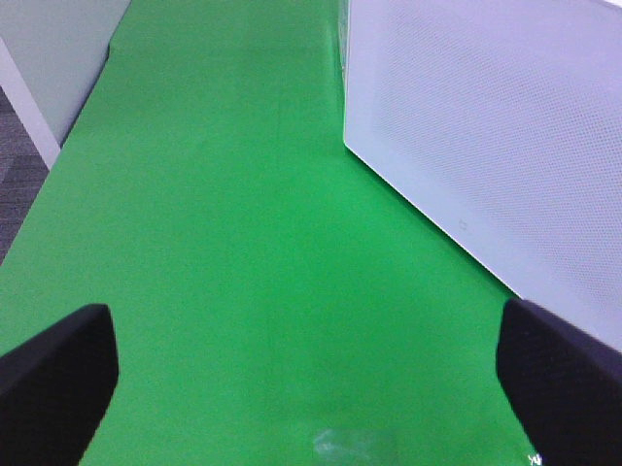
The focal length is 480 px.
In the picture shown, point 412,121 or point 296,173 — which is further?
point 296,173

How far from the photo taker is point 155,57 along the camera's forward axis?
2.400ft

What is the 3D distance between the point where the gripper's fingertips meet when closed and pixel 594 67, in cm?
24.6

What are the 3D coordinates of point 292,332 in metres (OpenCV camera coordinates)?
(-0.015, 0.102, 0.406)

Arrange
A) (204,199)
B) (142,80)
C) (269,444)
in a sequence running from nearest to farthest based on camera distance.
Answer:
(269,444) → (204,199) → (142,80)

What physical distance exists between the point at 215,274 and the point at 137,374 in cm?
10.8

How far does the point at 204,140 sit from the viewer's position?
23.20 inches

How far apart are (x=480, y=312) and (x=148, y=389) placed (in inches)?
11.02

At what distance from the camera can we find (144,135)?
1.969 feet

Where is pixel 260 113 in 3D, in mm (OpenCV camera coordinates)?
(-63, -129, 624)

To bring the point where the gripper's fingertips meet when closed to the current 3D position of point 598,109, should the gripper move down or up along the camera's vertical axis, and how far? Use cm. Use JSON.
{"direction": "up", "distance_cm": 9.1}

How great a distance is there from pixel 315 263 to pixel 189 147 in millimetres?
235

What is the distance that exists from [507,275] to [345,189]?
186 mm

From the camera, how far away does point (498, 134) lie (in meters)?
0.355

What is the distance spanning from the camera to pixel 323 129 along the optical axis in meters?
0.595

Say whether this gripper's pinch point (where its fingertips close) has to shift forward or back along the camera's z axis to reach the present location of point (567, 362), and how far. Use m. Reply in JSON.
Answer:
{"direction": "back", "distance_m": 0.027}

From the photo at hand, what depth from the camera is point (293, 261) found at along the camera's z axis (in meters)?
0.457

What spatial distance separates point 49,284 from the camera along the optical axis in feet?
1.475

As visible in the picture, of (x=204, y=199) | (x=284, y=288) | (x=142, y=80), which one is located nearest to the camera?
(x=284, y=288)

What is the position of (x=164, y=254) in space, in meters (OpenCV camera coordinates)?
(-0.141, 0.042, 0.469)

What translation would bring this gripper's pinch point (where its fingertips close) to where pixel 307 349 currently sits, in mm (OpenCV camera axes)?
(-1, 82, 274)

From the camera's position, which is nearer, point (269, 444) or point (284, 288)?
point (269, 444)

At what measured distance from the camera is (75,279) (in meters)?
0.453

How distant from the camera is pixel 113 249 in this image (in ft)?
1.563

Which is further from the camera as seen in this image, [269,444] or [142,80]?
[142,80]

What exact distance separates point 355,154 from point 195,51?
0.341 metres

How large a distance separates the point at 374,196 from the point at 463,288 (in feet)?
0.447
